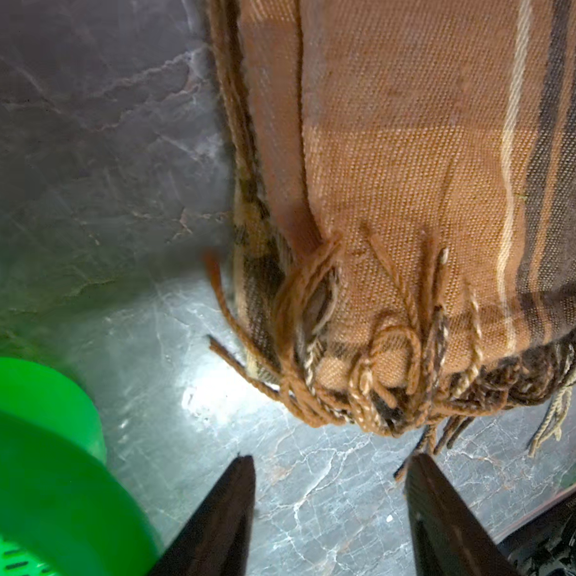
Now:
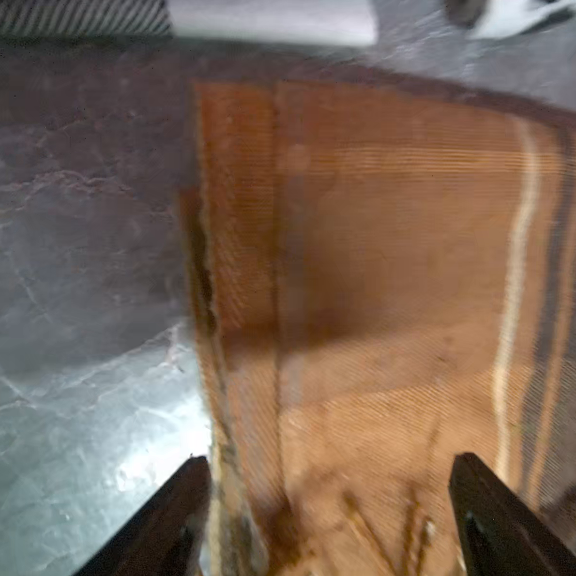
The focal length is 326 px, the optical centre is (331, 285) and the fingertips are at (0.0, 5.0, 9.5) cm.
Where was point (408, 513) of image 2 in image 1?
[424, 246]
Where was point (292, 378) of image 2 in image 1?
[312, 87]
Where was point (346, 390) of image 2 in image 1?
[364, 119]
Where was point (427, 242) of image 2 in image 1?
out of view
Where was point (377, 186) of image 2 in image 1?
out of view
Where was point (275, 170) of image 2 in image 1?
out of view
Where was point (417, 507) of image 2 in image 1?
[433, 239]
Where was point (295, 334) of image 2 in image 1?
[316, 36]
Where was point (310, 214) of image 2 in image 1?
out of view
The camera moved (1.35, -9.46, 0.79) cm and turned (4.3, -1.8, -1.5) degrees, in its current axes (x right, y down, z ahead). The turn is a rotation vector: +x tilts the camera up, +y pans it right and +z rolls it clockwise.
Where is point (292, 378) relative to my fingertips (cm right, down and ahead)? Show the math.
Same point in image 1: (312, 87)
Lens distortion: small
With the camera's turn undone = (312, 87) rotated by (-4.3, 1.8, 1.5) degrees = (327, 119)
Parallax in y = 119 - 378 = -259 px
Pixels from centre = 119 - 285 = -166 px
Depth = (focal length · move down - pixels from centre · move ahead) / parallax = (326 · (-9.46) - (-166) · 0.79) / (-259) = (-3083.96 - (-131.14)) / (-259) = -2952.82 / (-259) = 11.4 cm
Right of the camera ≈ -1.4 cm
Down from the camera ≈ 3.0 cm
Offset = (right, down, depth) - fingertips = (-1.4, 3.0, 11.4) - (0.0, 5.0, 9.5) = (-1.4, -2.0, 1.9) cm
Between the fingers? no
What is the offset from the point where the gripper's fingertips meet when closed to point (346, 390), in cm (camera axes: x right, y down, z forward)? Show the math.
Same point in image 1: (364, 119)
Lens distortion: small
With the camera's turn undone = (364, 119) rotated by (-4.3, 1.8, 1.5) degrees = (377, 149)
Parallax in y = 149 - 390 = -241 px
Pixels from centre = 149 - 285 = -136 px
Depth = (focal length · move down - pixels from centre · move ahead) / parallax = (326 · (-9.46) - (-136) · 0.79) / (-241) = (-3083.96 - (-107.44)) / (-241) = -2976.52 / (-241) = 12.4 cm
Right of the camera ≈ 0.6 cm
Down from the camera ≈ 3.7 cm
Offset = (right, down, depth) - fingertips = (0.6, 3.7, 12.4) - (0.0, 5.0, 9.5) = (0.6, -1.3, 2.9) cm
Between the fingers? no
